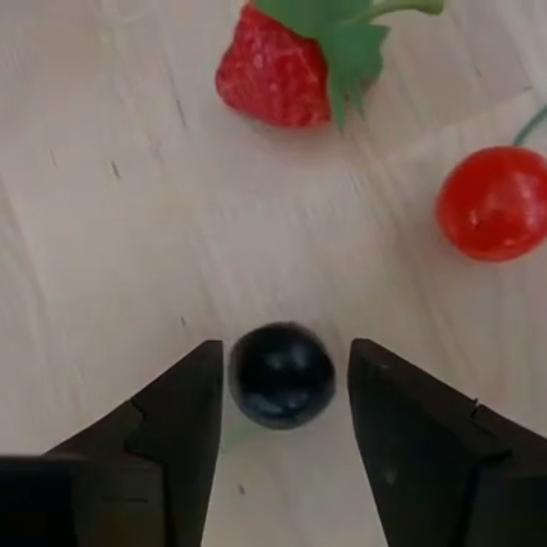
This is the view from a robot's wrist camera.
Operator: Am I right that the small dark round berry is wider than 60mm? (Y/N)
Robot: N
Operator: How far does the red strawberry lie from the point of view of this shot?
Robot: ~104mm
Operator: Length of the straight line joining the red strawberry near x=275, y=72 and the small dark round berry near x=283, y=374?
Robot: ~64mm
Operator: Give me the depth of the red cherry.
Robot: ~97mm
